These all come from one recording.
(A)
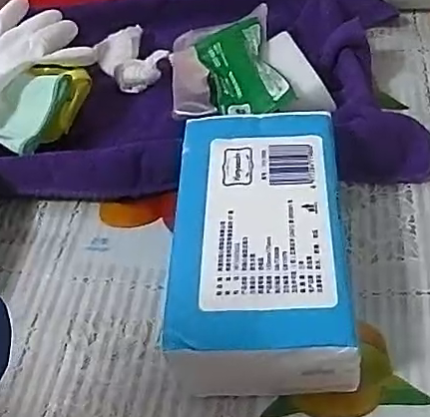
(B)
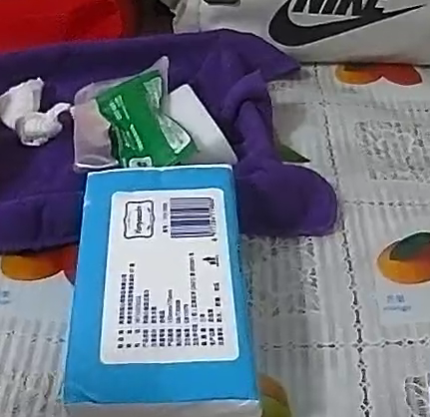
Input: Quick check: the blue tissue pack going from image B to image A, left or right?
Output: right
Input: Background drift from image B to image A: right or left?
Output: right
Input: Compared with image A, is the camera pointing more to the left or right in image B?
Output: right
